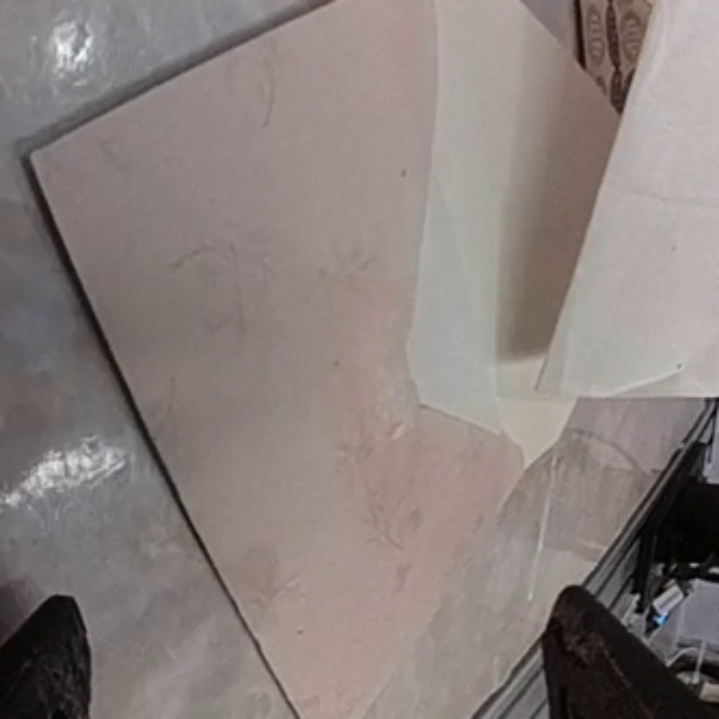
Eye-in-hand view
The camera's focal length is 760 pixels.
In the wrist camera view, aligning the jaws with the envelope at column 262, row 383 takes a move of 0.9 cm to the left and 0.6 cm up.
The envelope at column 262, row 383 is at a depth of 13.7 cm.
